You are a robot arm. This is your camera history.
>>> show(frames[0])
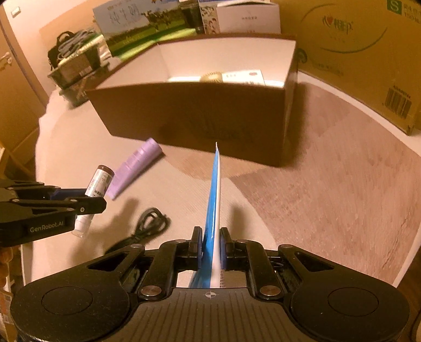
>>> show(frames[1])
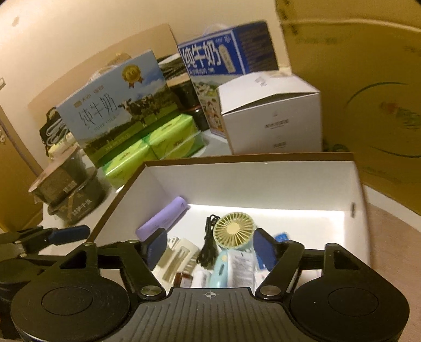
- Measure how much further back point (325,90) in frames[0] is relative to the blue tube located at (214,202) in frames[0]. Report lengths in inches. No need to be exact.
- 9 inches.
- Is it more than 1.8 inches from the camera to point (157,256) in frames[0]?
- Yes.
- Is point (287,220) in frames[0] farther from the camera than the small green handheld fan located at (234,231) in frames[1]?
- No.
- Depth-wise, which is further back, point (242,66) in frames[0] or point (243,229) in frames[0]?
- Point (242,66) in frames[0].
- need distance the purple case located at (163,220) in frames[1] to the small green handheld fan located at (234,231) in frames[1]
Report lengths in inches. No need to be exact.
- 6 inches.
